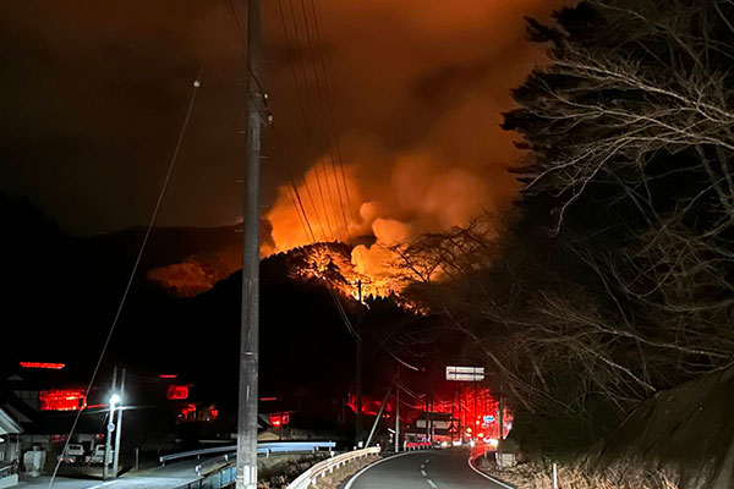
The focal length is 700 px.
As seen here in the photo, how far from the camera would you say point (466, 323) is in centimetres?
3531

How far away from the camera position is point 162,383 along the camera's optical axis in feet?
211

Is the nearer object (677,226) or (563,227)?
(677,226)

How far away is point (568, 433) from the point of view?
88.2 ft

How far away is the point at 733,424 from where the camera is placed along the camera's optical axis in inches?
515

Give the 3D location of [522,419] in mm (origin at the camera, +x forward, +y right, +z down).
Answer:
(38281, 8474, 9538)

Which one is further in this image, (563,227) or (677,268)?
(563,227)

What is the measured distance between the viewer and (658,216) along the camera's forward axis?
58.7 ft

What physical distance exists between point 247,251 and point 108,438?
30235mm

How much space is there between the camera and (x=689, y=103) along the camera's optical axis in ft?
31.7

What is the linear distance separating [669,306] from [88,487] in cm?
2956

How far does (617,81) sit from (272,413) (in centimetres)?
7307

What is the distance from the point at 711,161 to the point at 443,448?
57528 mm

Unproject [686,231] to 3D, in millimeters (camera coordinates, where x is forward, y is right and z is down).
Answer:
(16141, 7328, -294)

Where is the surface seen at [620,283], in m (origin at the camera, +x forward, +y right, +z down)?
(19.52, 7.03, 1.07)

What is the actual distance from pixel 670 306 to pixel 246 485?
10.2 meters

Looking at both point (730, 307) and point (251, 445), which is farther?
point (730, 307)

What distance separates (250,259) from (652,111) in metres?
6.98

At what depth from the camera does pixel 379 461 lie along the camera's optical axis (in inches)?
1446

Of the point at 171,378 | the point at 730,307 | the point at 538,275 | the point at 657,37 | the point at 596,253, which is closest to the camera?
the point at 657,37

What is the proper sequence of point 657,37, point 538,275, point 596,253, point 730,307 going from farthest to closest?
point 538,275 > point 596,253 > point 730,307 > point 657,37

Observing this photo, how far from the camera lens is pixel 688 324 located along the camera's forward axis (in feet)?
59.8

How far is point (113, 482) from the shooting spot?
120 ft
